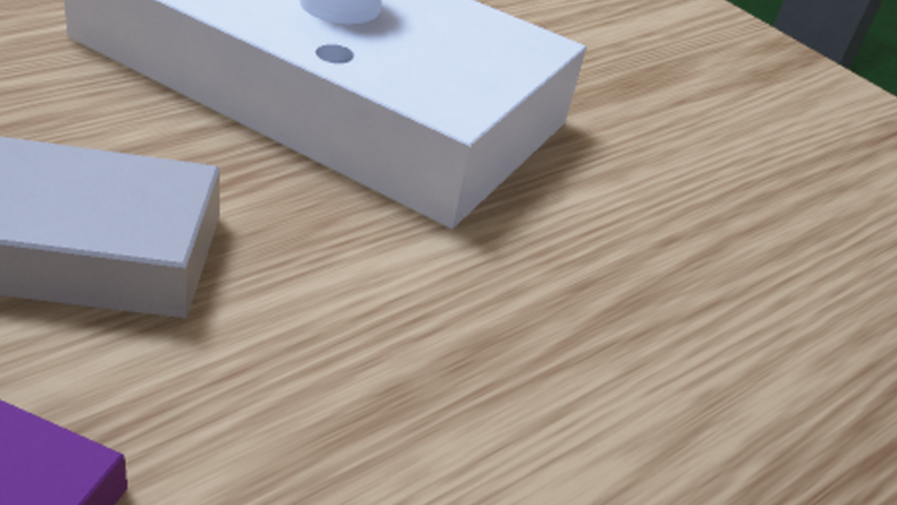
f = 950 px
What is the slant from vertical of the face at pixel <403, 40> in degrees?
approx. 90 deg
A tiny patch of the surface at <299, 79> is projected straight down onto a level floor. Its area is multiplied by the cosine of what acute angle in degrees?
approx. 89 deg
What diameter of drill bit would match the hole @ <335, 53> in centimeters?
approx. 1 cm
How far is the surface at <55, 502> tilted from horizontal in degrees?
approx. 0 deg
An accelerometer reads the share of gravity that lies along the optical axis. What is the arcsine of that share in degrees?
approx. 39 deg
